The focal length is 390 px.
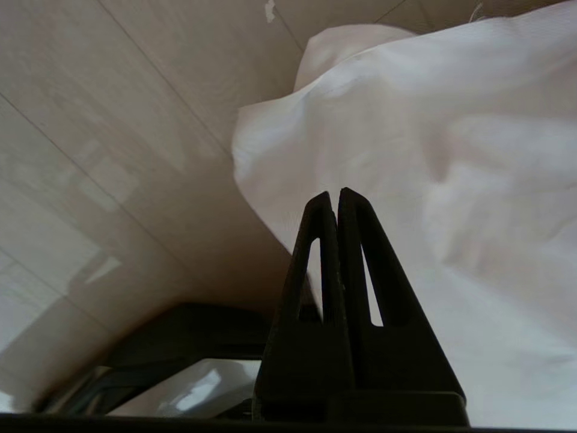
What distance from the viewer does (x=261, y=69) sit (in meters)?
0.604

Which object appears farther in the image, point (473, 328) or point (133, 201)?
point (133, 201)

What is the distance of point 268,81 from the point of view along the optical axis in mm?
614

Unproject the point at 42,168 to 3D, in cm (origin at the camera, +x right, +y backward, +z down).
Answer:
(-38.9, -63.4, -7.7)

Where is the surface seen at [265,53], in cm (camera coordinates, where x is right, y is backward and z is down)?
(-3.4, -59.6, -24.6)

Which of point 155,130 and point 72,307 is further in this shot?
point 72,307

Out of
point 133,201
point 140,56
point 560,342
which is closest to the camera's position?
point 560,342

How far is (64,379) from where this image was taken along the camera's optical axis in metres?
0.795

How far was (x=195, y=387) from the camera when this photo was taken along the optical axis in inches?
22.61

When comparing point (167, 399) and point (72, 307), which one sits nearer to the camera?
point (167, 399)

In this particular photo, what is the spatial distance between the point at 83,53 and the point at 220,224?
328 mm

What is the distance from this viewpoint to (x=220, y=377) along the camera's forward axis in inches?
22.61

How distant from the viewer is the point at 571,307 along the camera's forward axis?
0.569 ft

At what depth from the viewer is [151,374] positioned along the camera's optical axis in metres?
0.584

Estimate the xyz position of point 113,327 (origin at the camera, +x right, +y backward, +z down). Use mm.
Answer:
(-339, -771, 216)

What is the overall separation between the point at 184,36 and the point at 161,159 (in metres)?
0.188

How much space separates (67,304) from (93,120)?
1.162 feet

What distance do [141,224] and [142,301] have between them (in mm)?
163

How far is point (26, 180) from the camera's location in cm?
63.8

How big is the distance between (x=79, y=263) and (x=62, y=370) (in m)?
0.251

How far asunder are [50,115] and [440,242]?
0.618 m

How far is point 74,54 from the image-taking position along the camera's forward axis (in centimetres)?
56.0

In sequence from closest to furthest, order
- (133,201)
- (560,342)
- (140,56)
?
(560,342) < (140,56) < (133,201)
